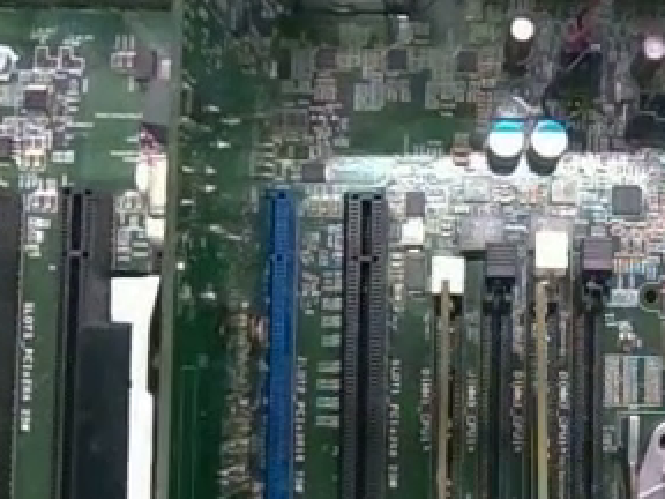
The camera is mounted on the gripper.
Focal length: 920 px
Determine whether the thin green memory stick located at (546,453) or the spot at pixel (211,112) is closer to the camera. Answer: The spot at pixel (211,112).
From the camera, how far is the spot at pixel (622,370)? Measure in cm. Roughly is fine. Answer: 19 cm.
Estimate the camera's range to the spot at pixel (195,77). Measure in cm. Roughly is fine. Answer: 15 cm.
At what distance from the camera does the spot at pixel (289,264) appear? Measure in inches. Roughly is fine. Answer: 8 in.
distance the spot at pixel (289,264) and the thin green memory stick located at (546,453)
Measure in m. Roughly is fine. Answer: 0.07 m.
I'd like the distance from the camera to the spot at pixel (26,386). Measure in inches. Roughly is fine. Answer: 8 in.
